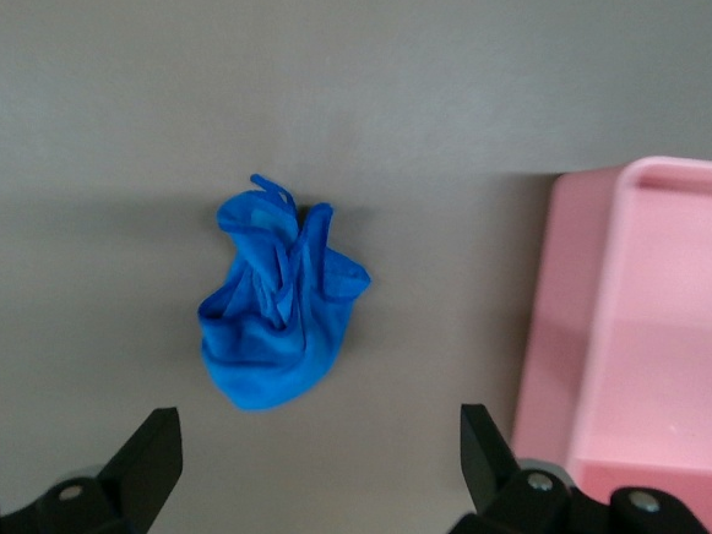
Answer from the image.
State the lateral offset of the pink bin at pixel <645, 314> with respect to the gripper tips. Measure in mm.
Right by 228 millimeters
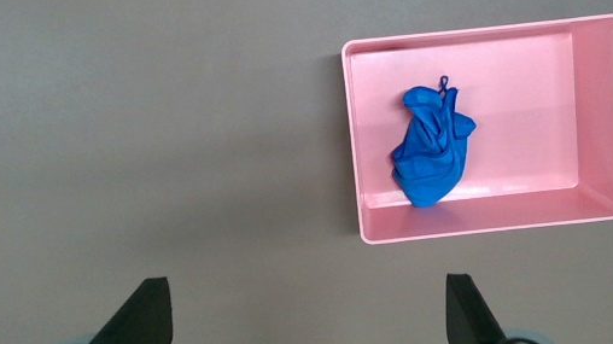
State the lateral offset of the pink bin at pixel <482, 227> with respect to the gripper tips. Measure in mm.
Right by 187 millimeters
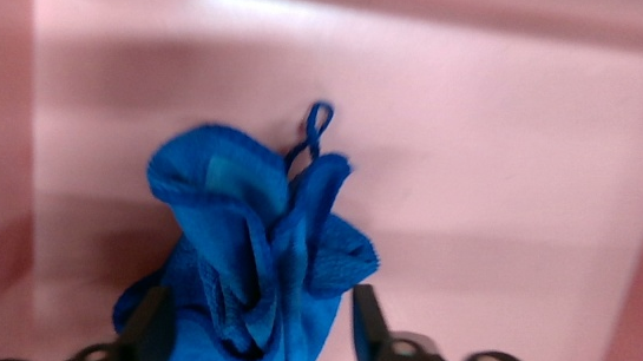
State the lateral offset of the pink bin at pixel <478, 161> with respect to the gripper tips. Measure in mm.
Right by 99 millimeters
